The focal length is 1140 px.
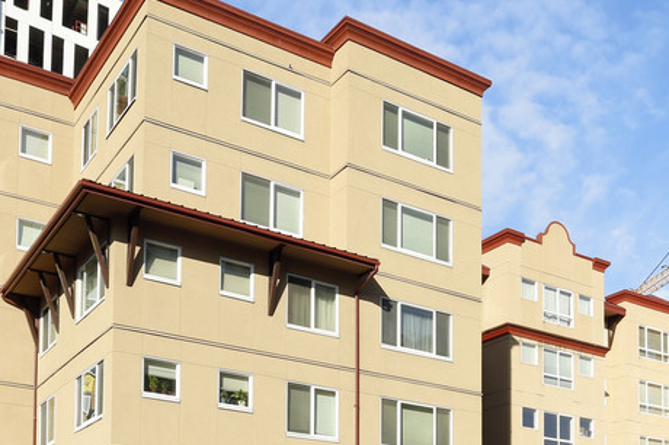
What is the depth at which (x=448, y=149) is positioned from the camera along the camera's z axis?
35962mm

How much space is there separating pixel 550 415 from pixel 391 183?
15.9 m

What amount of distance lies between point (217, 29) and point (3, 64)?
8.53 m

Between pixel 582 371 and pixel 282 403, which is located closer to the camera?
pixel 282 403

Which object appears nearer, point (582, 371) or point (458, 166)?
point (458, 166)

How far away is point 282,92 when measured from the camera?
33783 millimetres

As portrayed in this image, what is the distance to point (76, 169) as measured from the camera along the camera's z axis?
3786 centimetres

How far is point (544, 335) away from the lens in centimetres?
4568

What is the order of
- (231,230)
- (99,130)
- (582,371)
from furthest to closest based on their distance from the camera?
(582,371), (99,130), (231,230)

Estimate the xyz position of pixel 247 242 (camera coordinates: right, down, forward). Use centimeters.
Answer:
(-223, 54, 3042)

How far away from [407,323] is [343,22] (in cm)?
896

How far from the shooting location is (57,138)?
38317 mm

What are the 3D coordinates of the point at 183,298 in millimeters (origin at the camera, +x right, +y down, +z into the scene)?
(-3752, 1952, 29258)

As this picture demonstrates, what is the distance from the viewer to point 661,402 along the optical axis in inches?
2147

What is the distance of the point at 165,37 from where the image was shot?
3147 cm

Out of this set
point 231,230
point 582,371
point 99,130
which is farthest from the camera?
point 582,371

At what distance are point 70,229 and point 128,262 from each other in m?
2.75

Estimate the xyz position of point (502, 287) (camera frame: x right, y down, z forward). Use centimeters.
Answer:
(691, 265, 4637)

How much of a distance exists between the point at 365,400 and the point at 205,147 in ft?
26.8

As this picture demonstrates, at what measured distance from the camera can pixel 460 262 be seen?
35.1m

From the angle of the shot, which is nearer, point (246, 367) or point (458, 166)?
point (246, 367)

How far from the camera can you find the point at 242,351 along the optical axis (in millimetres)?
29882

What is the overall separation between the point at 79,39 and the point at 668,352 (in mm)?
42991
